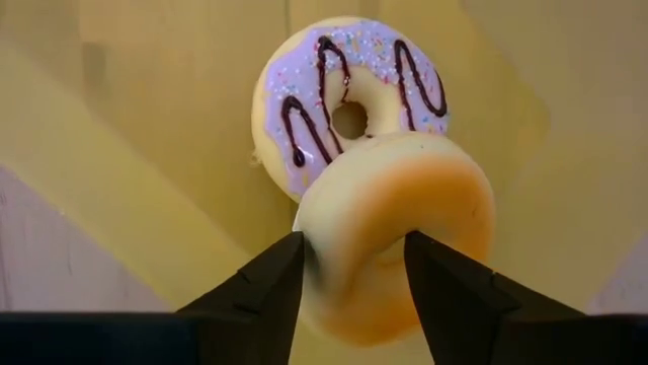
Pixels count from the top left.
Looking at this frame, how far are the fingertips from the purple-frosted donut at (349, 91)? -> 5.9 cm
How should I move — left/right, up/down — so the gripper aims at the pale round bun at (405, 219)? -> 1.5 cm to the right / 1.0 cm up
